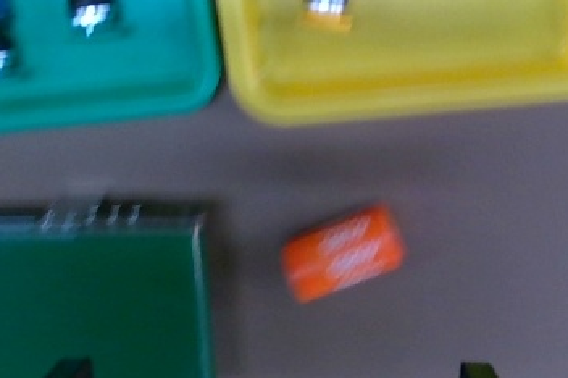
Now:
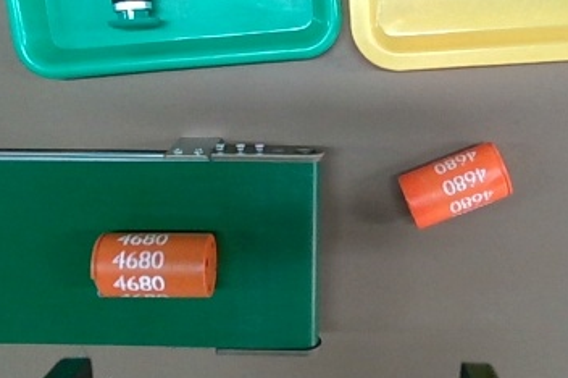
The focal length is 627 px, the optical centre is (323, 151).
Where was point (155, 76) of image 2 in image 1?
[28, 131]
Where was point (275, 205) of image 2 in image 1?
[154, 278]
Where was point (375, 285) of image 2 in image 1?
[283, 335]
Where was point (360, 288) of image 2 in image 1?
[268, 338]
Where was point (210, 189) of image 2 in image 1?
[83, 264]
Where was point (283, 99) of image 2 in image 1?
[169, 151]
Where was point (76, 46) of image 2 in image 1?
out of view
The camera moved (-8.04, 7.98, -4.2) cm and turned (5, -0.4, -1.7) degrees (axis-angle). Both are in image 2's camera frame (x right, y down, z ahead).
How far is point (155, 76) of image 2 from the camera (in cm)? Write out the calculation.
In image 1: (28, 131)
Lens distortion: small
Without the rotation = (28, 131) rotated by (-5, 0.4, 1.7) degrees = (33, 177)
Disparity in x = 33 - 155 = -122 px
Pixels from centre = 33 - 323 = -290 px
Depth = (focal length * move right - pixels from centre * move ahead) / disparity = (627 * (-8.04) - (-290) * (-4.2)) / (-122) = (-5041.08 - 1218) / (-122) = -6259.08 / (-122) = 51.3 cm
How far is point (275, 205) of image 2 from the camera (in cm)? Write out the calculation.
In image 1: (154, 278)
Lens distortion: small
Without the rotation = (154, 278) rotated by (-5, 0.4, 1.7) degrees = (151, 331)
Disparity in y = 331 - 205 = 126 px
Pixels from centre = 331 - 151 = 180 px
Depth = (focal length * move down - pixels from centre * move ahead) / disparity = (627 * 7.98 - 180 * (-4.2)) / 126 = (5003.46 - (-756)) / 126 = 5759.46 / 126 = 45.7 cm
